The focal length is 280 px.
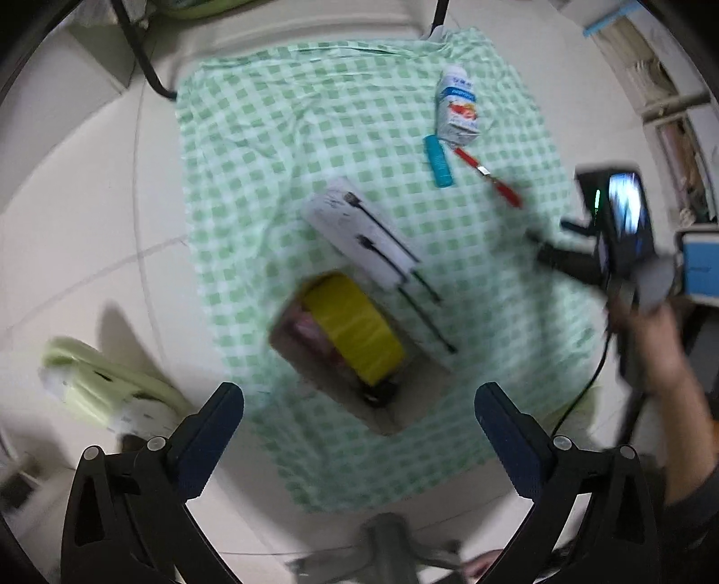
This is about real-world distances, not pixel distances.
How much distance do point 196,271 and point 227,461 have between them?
0.858 feet

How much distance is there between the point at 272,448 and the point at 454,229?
362mm

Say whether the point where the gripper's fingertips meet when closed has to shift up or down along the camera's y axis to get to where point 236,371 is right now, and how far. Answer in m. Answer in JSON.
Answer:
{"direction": "down", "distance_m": 0.047}

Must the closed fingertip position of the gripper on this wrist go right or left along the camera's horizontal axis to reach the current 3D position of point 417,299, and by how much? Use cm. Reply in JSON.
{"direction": "right", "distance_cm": 6.8}

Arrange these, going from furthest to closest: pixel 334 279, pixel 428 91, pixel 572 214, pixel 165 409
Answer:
pixel 572 214
pixel 428 91
pixel 165 409
pixel 334 279

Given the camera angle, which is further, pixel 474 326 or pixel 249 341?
pixel 474 326

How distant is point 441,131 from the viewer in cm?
28.1

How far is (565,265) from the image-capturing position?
0.649 ft

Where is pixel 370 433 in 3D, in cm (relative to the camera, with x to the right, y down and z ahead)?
(1.5, 16.5, 32.4)

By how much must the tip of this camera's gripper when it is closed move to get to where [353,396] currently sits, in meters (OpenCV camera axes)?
(-0.005, 0.056, 0.128)

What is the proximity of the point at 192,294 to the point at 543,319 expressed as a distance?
0.476 meters

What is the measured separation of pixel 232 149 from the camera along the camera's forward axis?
0.871 feet

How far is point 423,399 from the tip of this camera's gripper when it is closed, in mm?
143

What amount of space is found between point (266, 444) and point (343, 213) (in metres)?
0.300

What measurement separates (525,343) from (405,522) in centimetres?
34.9

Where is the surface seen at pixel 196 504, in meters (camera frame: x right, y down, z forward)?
(-0.274, 0.339, 0.311)

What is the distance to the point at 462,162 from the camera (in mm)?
307

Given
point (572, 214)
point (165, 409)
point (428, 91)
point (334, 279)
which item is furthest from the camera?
point (572, 214)

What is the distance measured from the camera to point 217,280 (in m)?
0.285

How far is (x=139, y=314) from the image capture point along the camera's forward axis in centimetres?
27.6

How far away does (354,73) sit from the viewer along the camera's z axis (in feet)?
0.878

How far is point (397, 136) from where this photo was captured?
29.2 centimetres

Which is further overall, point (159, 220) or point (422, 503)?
point (422, 503)

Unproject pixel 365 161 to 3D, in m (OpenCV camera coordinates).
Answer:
(0.007, -0.164, 0.290)

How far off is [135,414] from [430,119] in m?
0.496

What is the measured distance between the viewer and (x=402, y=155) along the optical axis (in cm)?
29.5

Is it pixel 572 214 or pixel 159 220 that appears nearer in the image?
pixel 159 220
